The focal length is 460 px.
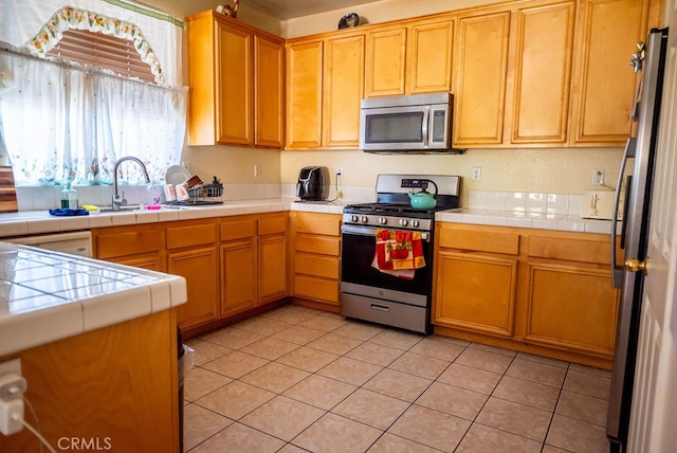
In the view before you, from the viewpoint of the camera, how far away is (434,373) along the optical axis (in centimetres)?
268

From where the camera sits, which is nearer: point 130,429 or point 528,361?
point 130,429

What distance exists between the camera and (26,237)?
220 centimetres

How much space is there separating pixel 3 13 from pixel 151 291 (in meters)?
2.51

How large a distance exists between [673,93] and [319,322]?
2808mm

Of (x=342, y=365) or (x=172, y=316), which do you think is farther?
(x=342, y=365)

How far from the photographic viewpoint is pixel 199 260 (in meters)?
3.10

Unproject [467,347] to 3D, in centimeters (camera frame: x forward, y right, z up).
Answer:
(310, 87, -82)

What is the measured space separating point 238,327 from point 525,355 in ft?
6.57

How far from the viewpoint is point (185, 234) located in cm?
299

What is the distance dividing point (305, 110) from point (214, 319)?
2.00 meters

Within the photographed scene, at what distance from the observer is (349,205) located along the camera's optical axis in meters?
3.53

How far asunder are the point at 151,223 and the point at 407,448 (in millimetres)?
1903

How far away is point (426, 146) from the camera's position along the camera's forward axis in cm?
342

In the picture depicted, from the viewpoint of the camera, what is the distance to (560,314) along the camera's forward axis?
283 cm

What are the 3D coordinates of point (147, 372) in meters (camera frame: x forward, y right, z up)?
(0.96, -0.40, -0.30)

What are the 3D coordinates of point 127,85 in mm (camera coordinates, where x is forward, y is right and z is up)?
(3170, -1456, 975)

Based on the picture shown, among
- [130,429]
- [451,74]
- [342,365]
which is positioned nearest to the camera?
[130,429]

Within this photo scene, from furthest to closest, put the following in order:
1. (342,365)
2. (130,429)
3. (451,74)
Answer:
(451,74) > (342,365) > (130,429)

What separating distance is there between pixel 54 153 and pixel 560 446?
3.12 m

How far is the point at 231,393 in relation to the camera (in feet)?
7.82

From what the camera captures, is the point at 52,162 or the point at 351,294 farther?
the point at 351,294

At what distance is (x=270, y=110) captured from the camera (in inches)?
160
